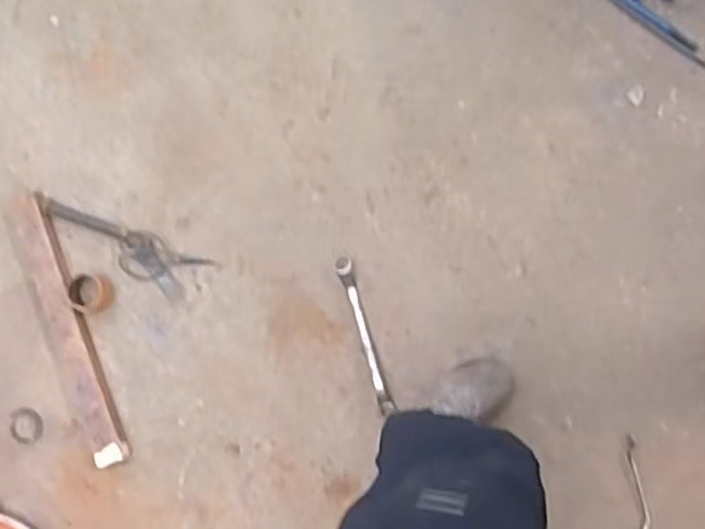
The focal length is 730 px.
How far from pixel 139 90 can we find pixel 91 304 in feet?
1.440

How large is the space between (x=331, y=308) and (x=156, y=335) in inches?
13.94

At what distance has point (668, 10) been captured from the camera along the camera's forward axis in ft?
4.504

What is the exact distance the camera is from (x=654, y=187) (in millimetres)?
1342

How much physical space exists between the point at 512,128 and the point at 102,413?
3.137 feet

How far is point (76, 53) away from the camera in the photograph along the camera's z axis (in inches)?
61.59

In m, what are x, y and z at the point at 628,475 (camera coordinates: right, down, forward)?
(0.512, 0.391, 1.285)

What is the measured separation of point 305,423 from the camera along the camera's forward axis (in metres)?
1.390

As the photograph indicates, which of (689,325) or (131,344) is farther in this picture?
(131,344)

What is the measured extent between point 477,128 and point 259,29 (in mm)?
474

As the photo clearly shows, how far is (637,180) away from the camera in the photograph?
53.07 inches

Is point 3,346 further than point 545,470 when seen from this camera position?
Yes

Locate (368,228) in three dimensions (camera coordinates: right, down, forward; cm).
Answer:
(3.5, -6.6, 141.8)

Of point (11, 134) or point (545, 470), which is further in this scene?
point (11, 134)

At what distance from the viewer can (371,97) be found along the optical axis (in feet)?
4.762

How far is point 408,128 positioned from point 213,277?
1.558ft

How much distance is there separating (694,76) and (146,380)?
3.922ft

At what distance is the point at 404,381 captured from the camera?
135.3 cm

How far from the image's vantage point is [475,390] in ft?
4.247

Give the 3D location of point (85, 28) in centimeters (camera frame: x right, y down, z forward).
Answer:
(-53.2, -46.8, 156.8)

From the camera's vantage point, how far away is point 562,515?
129.5cm
